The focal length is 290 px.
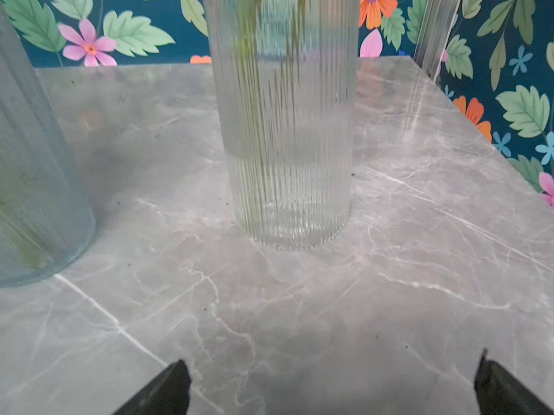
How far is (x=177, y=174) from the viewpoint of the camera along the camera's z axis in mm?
265

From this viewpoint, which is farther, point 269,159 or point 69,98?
point 69,98

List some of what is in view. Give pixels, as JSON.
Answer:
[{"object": "clear ribbed vase", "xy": [287, 114]}]

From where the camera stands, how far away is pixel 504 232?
7.79 inches

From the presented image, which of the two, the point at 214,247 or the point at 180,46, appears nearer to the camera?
the point at 214,247

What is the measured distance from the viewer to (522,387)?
0.226ft

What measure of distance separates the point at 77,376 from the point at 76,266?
67 millimetres

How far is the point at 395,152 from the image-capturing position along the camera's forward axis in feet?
0.88

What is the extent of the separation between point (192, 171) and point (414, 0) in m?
0.39

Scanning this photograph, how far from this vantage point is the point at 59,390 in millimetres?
163

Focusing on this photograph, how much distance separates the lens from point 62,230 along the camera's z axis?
0.652 feet

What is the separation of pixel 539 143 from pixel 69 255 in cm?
42.7

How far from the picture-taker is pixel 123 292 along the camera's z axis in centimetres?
19.5

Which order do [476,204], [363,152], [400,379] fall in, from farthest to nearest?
[363,152] > [476,204] > [400,379]

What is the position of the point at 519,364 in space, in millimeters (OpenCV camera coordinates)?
(134, 83, 141)

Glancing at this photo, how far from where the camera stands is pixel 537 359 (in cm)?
14.2

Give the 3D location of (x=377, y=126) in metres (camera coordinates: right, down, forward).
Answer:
(0.108, -0.081, 0.298)

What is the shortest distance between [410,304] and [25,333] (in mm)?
215
